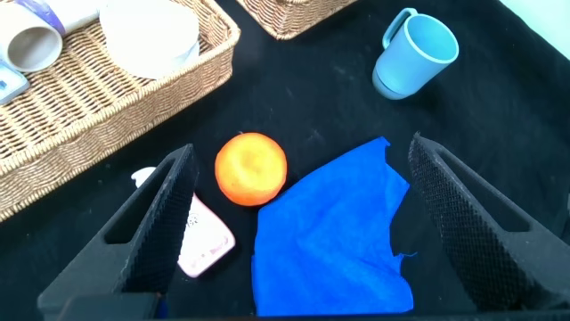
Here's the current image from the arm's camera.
> Moving the blue towel at 334,232 toward the pink bottle: is that a move to the left or to the right in this view?
left
> If the gripper fingers can only open to 30 millimetres, is the orange fruit at 252,168 narrow enough to fit between them?
no
> Image-space vertical direction needed to move the orange fruit at 252,168 onto the pink bottle: up or down?
down
